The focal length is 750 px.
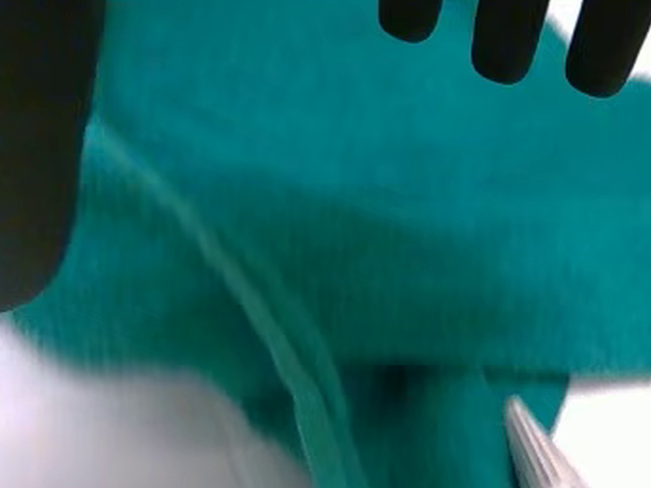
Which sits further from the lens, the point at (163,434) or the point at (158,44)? the point at (158,44)
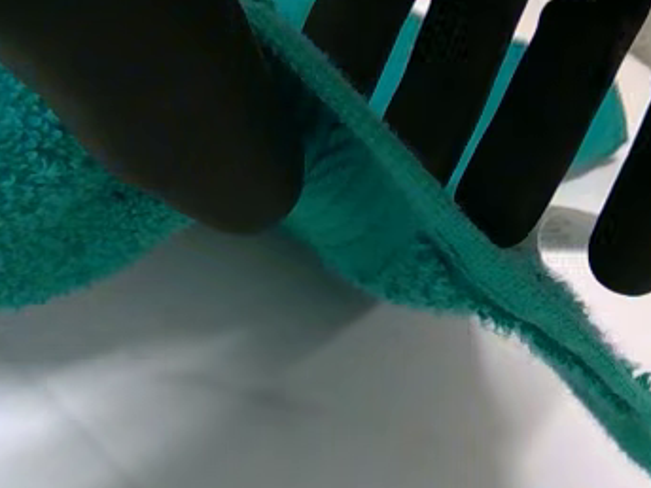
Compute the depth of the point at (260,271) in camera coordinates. 0.211 m
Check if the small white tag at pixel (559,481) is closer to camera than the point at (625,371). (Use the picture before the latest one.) yes
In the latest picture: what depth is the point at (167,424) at 0.171 m
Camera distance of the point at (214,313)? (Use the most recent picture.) 0.196 m
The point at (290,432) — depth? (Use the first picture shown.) 0.197 m
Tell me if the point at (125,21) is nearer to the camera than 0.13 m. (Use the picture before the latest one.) no
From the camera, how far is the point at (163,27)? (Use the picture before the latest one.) 0.248 m
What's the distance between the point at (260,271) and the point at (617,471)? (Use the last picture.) 0.122 m
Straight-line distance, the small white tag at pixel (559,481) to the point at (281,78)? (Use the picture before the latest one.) 0.161 m
